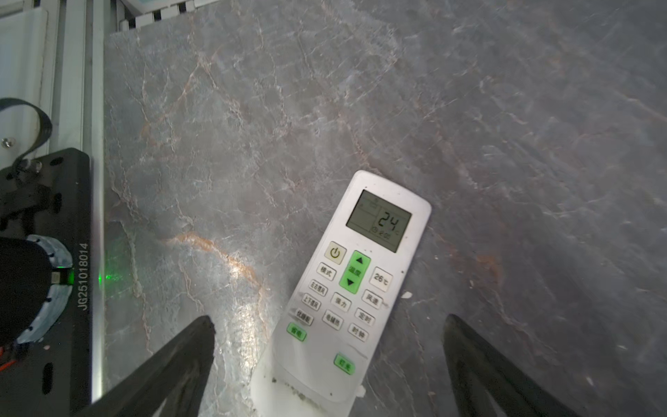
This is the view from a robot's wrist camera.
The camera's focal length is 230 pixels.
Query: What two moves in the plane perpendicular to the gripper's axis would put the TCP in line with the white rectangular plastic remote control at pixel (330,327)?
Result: right 0.3 centimetres / down 3.8 centimetres
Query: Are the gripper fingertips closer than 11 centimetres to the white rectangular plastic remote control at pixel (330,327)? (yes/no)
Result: yes
